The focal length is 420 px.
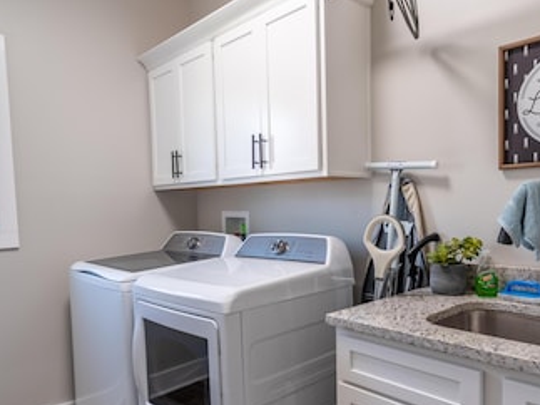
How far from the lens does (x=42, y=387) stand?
249cm

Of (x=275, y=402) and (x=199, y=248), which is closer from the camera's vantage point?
(x=275, y=402)

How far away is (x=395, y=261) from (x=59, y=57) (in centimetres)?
224

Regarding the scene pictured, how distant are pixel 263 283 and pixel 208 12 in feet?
7.21

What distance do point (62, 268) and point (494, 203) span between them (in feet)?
7.71

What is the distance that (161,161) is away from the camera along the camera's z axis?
2.90 m

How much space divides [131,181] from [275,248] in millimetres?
1280

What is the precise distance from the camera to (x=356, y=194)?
205 cm

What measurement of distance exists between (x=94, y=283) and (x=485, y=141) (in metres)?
1.88

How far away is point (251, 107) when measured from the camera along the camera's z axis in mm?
2148

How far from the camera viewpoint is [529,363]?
2.83 ft

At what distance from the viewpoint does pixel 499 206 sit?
5.03 ft

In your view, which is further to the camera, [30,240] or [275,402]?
[30,240]

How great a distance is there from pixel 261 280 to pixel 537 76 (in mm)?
1212

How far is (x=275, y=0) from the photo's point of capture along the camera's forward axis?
2.00 meters

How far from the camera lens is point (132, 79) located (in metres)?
2.92

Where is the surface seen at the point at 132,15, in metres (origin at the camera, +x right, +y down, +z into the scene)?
(-0.87, -1.20, 2.93)

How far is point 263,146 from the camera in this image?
2.08m

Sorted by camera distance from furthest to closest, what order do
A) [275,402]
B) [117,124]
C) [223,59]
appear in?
[117,124] > [223,59] > [275,402]

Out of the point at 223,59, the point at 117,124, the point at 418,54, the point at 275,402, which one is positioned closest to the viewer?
the point at 275,402

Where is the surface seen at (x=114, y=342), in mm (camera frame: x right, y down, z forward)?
(-700, 646, 1953)

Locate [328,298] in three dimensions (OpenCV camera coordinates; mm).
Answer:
(256, 415, 1759)

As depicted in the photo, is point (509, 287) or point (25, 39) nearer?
point (509, 287)
